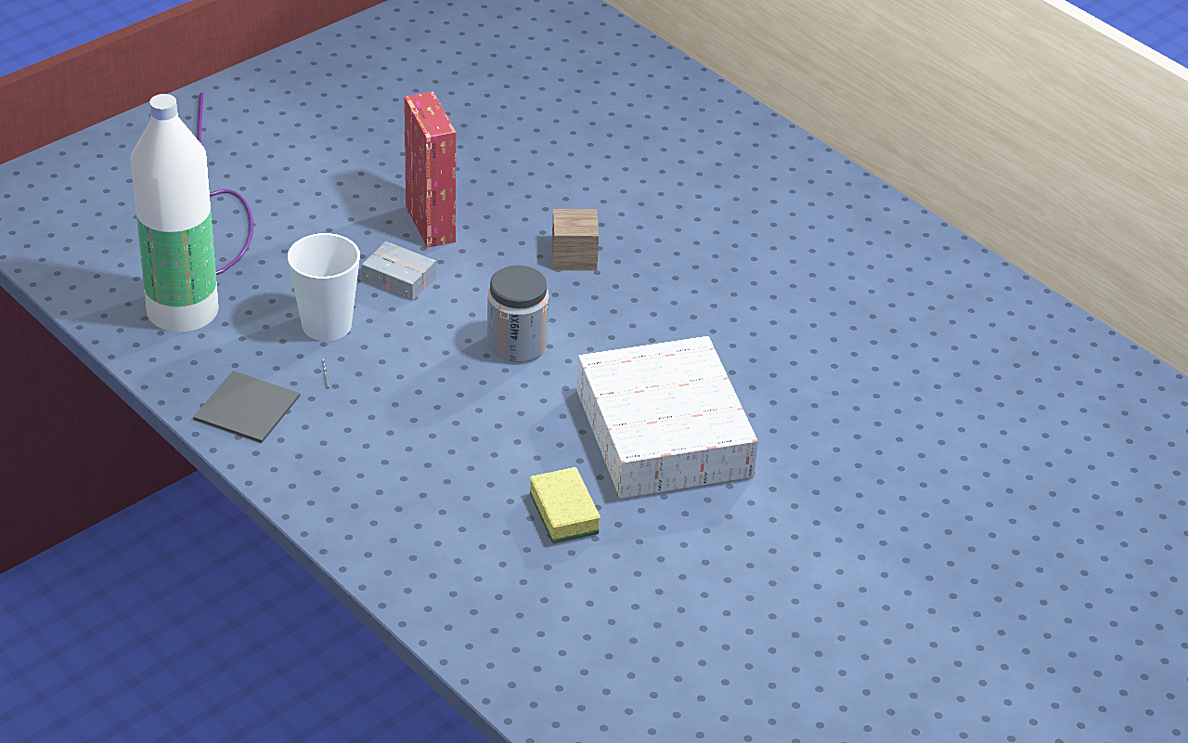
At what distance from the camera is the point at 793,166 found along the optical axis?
3.25 meters

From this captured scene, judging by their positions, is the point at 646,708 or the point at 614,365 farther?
the point at 614,365

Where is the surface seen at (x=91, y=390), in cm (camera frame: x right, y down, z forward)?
(-73.7, 2.8, 352.2)

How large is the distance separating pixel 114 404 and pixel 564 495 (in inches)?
43.34

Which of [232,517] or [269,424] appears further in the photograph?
[232,517]

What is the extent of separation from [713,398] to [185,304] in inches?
25.77

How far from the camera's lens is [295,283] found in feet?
9.47

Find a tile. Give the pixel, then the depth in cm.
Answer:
[247,407], 283.4 cm

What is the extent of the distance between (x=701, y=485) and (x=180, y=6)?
3.459ft

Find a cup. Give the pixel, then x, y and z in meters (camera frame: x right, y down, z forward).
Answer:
(325, 283), at (-0.320, -0.105, 2.862)

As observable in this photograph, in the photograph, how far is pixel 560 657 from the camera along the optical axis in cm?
256.5

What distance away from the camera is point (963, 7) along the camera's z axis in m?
2.98

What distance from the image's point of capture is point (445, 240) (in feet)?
10.12

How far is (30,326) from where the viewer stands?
11.055 ft

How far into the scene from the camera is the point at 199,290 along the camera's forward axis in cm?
290.9

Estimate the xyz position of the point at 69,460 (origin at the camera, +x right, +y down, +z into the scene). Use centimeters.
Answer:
(-78.0, 13.2, 356.8)

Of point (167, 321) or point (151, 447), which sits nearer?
point (167, 321)

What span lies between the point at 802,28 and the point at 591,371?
670mm

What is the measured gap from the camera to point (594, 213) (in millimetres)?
3060
